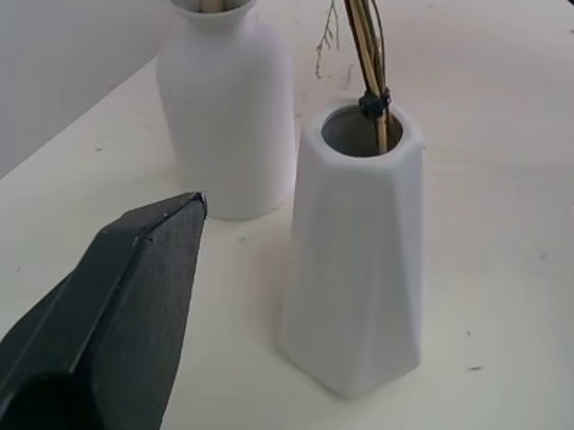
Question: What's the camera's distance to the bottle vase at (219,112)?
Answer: about 11.9in

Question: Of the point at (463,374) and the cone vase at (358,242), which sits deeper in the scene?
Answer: the point at (463,374)

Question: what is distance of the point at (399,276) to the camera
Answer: about 8.7in

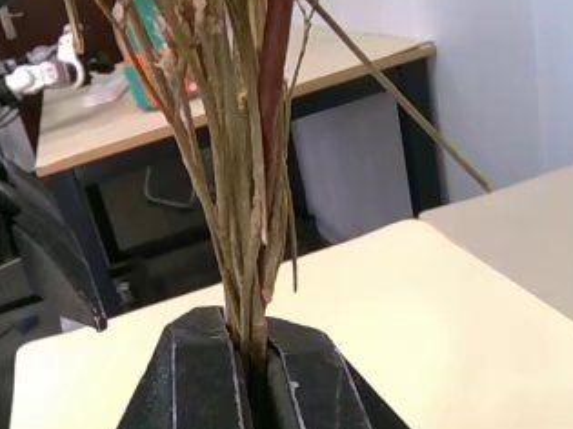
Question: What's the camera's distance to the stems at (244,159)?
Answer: about 3.2in

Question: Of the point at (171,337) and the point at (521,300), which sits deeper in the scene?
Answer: the point at (521,300)

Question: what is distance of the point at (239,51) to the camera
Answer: about 3.3in

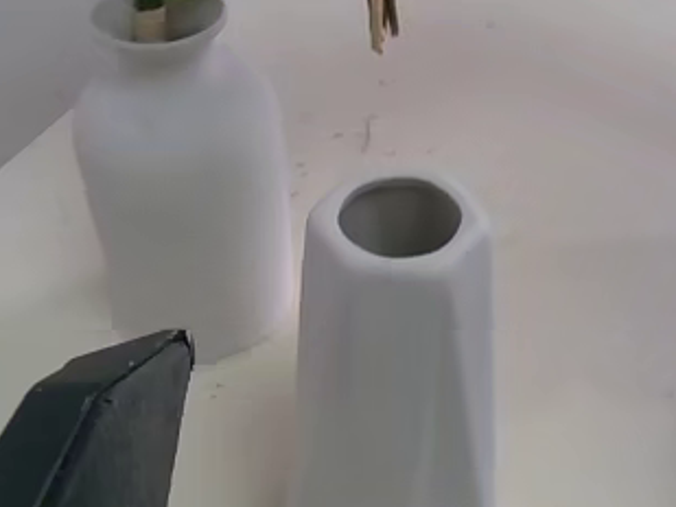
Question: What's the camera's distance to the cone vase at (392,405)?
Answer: about 8.2in

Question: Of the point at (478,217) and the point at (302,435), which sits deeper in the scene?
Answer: the point at (302,435)

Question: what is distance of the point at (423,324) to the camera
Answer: about 7.7in

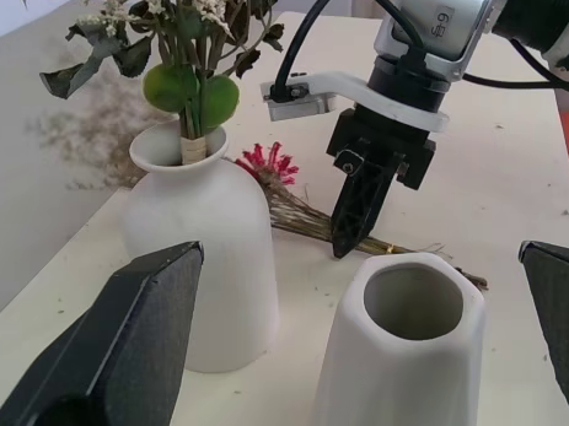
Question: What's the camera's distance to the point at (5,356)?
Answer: about 12.1in

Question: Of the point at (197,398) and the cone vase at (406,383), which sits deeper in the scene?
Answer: the point at (197,398)

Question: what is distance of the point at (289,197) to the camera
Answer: about 14.4in

